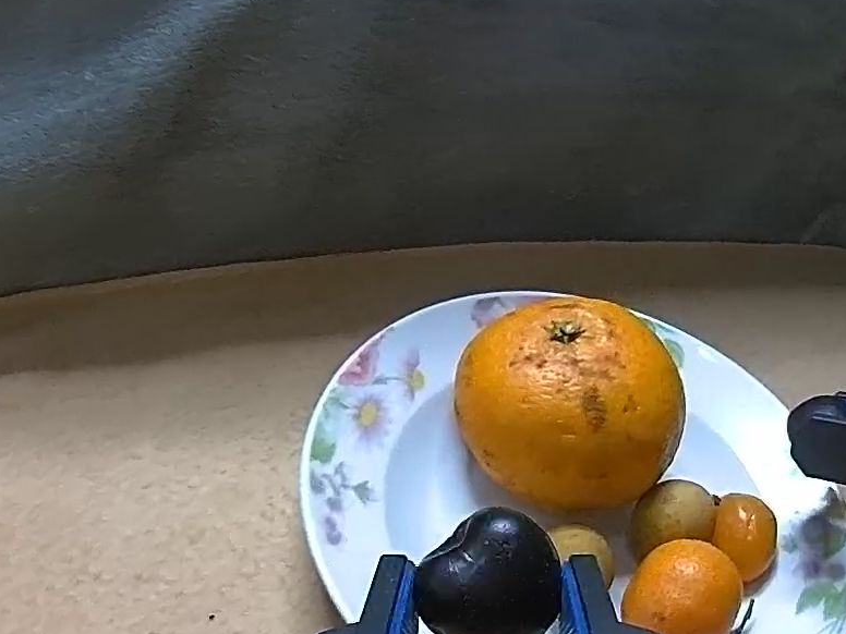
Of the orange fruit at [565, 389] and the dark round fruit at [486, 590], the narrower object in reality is the dark round fruit.
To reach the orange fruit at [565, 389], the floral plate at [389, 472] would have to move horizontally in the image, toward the right.
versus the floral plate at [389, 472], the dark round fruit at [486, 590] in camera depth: closer
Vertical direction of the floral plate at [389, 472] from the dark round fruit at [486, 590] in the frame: up
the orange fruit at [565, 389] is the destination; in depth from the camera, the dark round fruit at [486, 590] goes farther
